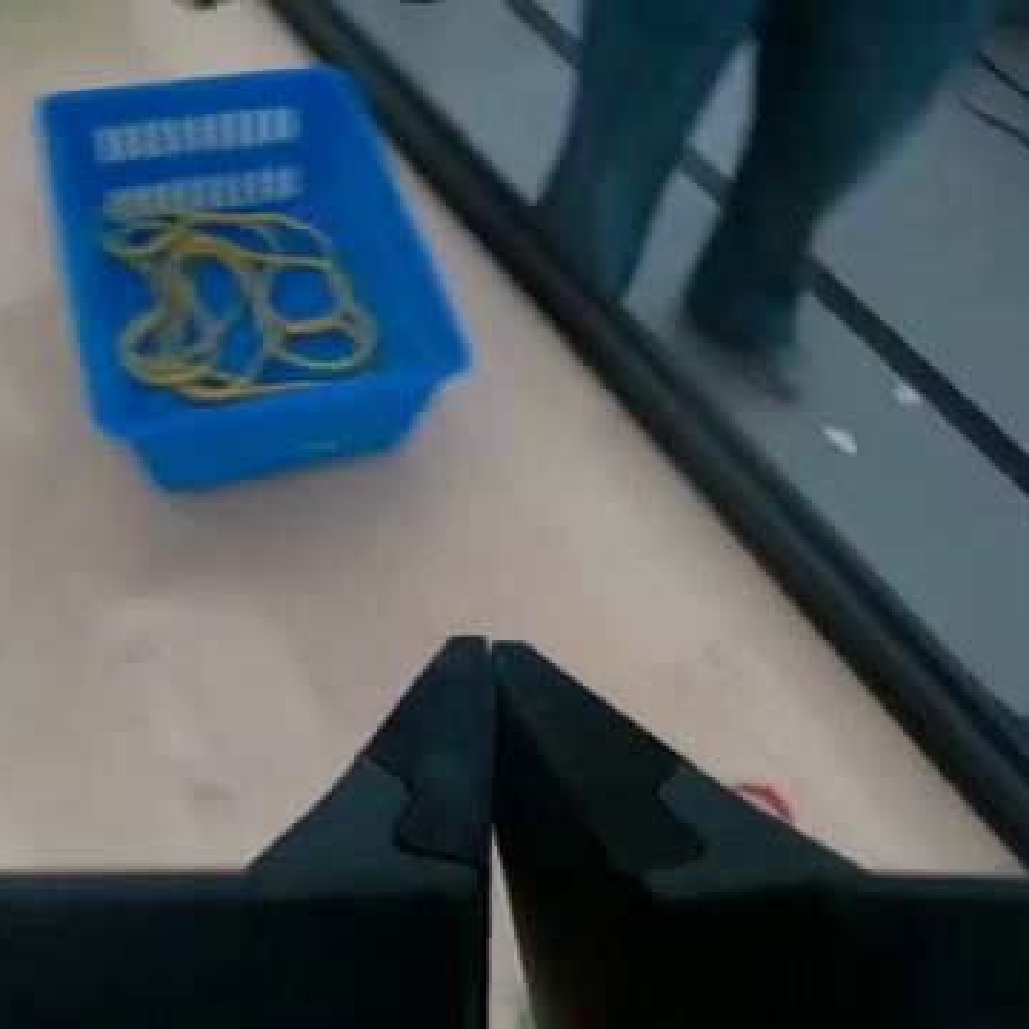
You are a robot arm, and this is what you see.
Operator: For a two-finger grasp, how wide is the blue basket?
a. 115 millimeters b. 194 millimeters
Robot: a. 115 millimeters
